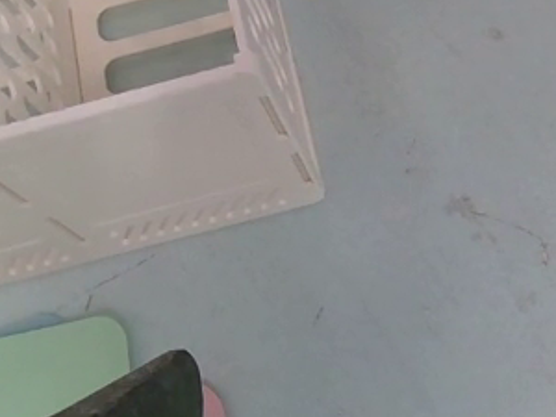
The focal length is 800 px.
**how far away is point (469, 360) from the camera in this shot
Give it in cm.**
26 centimeters

**From where this photo was taken, how far away is point (26, 360) (cm)?**
30 centimeters

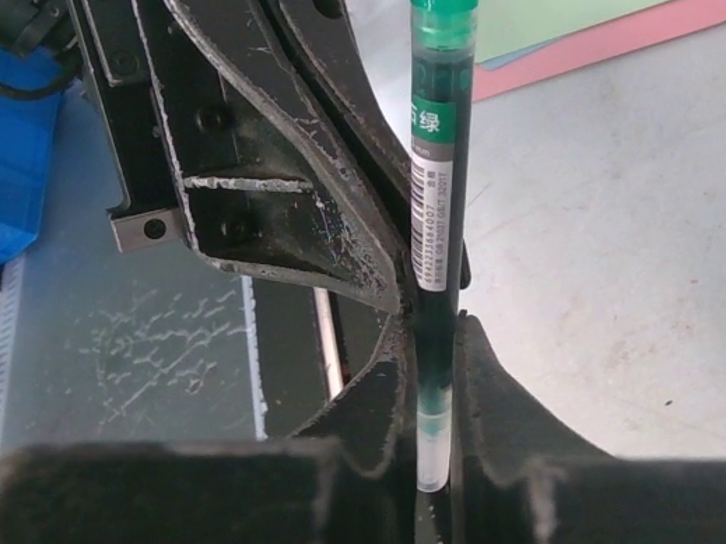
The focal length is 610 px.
**how far away is point (80, 312) from the camera in this shot
Give it in cm.**
65 centimeters

**From where this photo was taken, how far away is point (105, 256) (cm)?**
66 centimeters

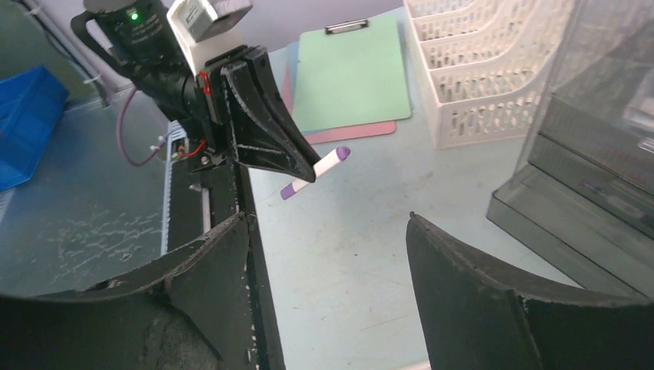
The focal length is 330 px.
**how far away is point (100, 291) from the camera in this shot
Give it in cm.**
7 centimeters

**From where this photo was taken, how far away is point (412, 338) (cm)?**
37 centimeters

